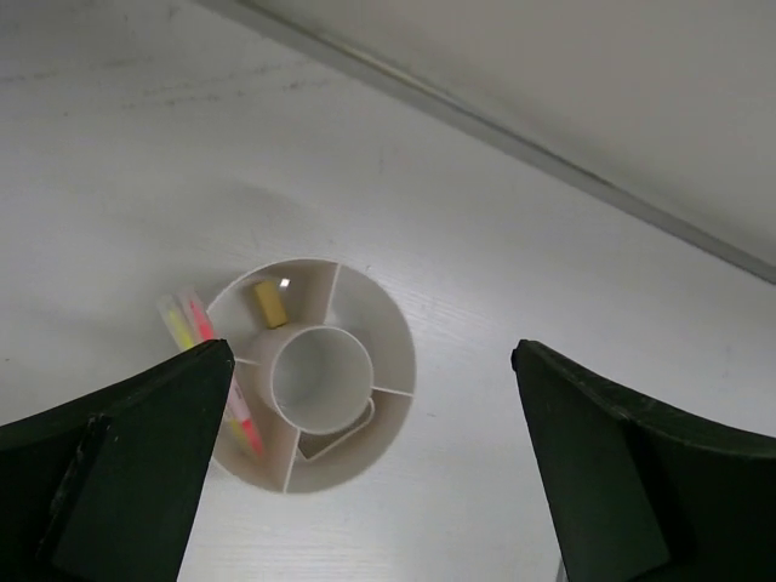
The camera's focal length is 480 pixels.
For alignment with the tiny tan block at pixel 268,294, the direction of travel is left.
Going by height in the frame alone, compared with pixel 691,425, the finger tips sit higher.
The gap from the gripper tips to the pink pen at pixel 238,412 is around 6.9 inches.
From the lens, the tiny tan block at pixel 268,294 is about 13.1 inches away.
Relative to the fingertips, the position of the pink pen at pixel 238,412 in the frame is lower.
